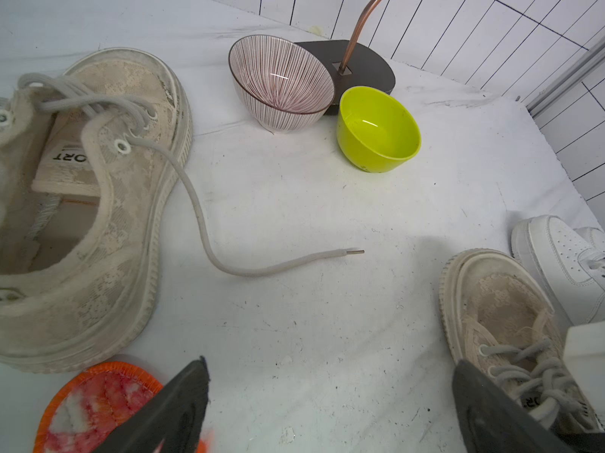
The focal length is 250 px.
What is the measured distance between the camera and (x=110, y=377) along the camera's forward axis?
0.554 ft

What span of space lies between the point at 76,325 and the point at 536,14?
0.777m

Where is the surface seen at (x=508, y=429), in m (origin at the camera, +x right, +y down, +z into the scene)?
(0.049, 0.046, 0.057)

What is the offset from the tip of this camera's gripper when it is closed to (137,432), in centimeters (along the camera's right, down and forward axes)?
(-5.3, 0.2, -2.2)

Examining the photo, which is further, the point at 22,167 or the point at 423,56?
the point at 423,56

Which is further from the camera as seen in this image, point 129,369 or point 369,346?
point 369,346

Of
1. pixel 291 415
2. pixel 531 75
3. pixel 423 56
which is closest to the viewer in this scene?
pixel 291 415

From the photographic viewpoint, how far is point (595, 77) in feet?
1.751

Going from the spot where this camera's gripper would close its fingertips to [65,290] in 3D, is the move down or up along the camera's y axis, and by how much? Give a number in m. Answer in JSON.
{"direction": "up", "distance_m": 0.021}

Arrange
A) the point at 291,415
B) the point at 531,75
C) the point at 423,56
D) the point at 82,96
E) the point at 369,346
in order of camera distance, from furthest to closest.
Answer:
the point at 531,75 → the point at 423,56 → the point at 369,346 → the point at 291,415 → the point at 82,96

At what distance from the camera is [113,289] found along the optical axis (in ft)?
0.506

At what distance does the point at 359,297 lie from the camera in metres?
0.249

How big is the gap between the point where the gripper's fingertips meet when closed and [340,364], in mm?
138

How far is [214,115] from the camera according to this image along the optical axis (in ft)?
0.956

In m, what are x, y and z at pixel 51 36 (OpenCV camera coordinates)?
(-0.248, -0.176, 0.274)

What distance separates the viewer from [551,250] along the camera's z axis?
310mm

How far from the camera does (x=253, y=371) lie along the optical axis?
19.7 centimetres

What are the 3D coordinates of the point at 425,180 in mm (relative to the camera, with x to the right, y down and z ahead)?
(182, -63, 360)

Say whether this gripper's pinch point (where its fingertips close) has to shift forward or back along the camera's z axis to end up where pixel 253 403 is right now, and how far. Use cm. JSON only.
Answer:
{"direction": "forward", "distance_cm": 9.3}

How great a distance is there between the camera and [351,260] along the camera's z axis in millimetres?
264

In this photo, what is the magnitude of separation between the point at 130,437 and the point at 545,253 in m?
0.439

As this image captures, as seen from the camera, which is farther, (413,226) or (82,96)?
(413,226)

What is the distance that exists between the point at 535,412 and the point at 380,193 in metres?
0.231

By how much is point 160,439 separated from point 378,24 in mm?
573

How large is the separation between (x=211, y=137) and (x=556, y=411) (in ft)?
1.187

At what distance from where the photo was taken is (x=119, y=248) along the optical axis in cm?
15.5

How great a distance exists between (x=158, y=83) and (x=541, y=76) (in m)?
0.798
